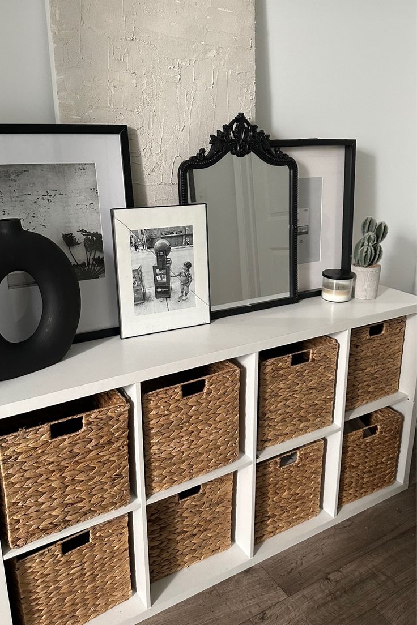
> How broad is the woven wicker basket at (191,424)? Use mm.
333 mm
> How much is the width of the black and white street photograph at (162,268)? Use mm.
281 mm
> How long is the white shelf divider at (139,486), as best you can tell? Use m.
0.666 m
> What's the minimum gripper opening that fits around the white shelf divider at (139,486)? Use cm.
1.8 cm
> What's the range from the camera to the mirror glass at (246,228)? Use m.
2.796 m
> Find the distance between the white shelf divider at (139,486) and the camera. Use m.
2.469 m
